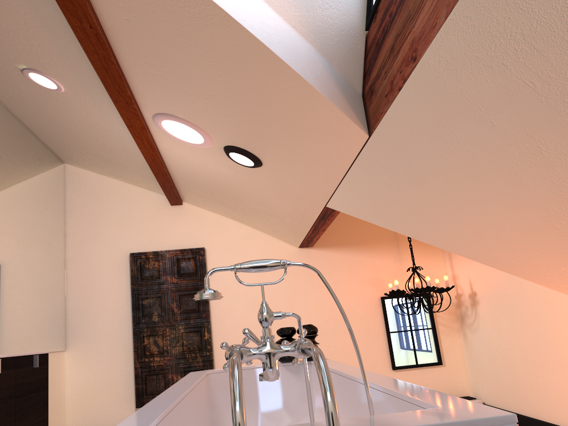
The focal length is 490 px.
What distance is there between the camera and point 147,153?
3192 millimetres

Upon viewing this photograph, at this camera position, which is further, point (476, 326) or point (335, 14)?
point (476, 326)

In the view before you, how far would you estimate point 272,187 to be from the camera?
123 inches

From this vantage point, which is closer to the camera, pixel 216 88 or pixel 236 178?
pixel 216 88

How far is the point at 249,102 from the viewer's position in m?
2.12

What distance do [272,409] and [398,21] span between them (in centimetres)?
212

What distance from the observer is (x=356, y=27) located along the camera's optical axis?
1872 millimetres

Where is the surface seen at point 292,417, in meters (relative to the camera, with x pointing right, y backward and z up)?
(0.05, -2.75, -1.03)

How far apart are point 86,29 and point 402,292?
2.94 metres

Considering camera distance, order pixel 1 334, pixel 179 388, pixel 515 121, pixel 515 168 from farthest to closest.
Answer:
pixel 1 334
pixel 179 388
pixel 515 168
pixel 515 121

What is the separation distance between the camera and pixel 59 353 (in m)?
3.98

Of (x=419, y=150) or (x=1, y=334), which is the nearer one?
(x=419, y=150)

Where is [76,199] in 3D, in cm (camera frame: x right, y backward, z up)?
(-186, -442, 30)

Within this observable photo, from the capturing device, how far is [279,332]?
2.90m

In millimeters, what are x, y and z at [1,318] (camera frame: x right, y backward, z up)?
(-1752, -3052, -531)

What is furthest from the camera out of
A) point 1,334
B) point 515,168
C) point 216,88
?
point 1,334

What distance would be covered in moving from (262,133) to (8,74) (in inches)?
62.6

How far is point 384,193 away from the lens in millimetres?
2222

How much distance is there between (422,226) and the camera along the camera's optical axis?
216 centimetres

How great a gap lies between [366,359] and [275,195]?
189cm

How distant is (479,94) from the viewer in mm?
1323

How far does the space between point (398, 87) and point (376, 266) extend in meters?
3.02

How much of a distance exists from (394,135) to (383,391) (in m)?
0.91
